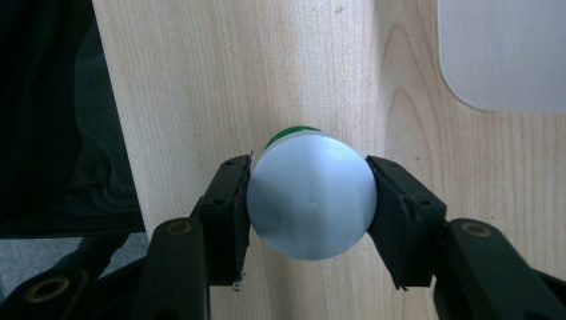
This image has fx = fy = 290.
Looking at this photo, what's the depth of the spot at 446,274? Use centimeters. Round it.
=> Maybe 7 cm.
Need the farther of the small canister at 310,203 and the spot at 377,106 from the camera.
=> The spot at 377,106 is the farther one.
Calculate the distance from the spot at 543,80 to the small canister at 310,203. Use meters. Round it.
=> It comes to 0.13 m.
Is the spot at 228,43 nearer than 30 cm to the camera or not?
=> yes
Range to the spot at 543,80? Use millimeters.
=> Maybe 133 mm.
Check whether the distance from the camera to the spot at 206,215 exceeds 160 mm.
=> no
